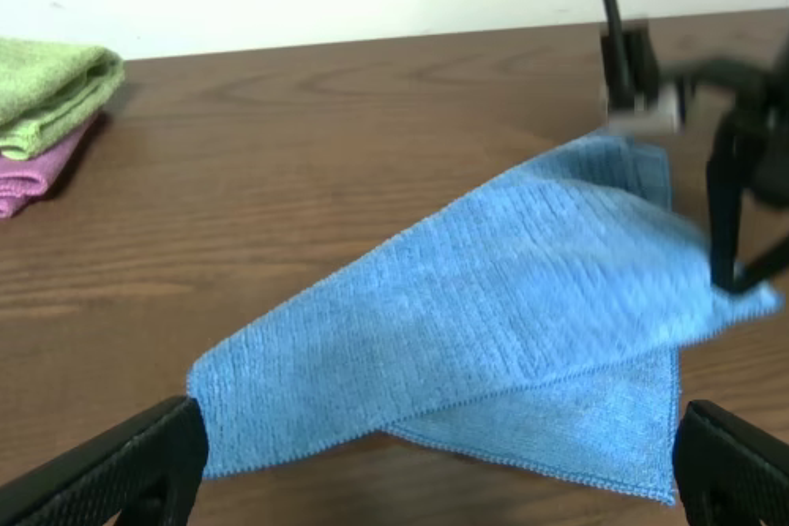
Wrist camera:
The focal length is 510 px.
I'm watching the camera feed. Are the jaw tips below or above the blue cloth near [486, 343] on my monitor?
below
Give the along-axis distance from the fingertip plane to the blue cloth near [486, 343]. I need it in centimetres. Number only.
14.6
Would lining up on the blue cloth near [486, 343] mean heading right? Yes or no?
yes
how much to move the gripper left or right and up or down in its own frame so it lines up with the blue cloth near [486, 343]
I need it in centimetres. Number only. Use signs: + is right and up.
(2.7, -9.1)
